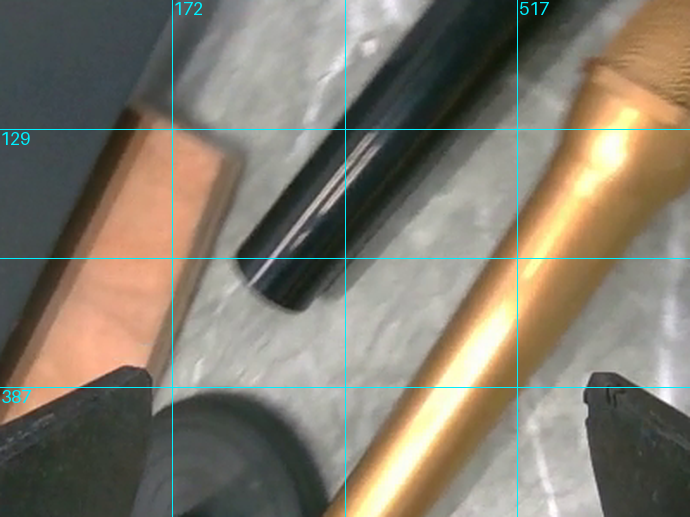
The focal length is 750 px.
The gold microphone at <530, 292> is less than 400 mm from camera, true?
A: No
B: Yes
B
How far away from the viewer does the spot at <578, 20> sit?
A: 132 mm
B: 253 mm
B
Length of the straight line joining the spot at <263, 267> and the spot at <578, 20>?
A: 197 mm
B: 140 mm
B
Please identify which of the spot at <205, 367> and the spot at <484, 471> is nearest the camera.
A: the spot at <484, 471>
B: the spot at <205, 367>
A
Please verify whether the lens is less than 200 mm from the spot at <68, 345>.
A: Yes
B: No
B
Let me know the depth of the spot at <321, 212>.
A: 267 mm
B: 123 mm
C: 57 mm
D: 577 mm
A
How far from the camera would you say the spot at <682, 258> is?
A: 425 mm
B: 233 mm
B
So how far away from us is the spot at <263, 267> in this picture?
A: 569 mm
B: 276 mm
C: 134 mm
B
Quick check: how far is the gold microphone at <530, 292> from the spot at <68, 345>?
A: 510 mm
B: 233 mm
B
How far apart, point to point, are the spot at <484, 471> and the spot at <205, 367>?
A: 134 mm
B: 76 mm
A
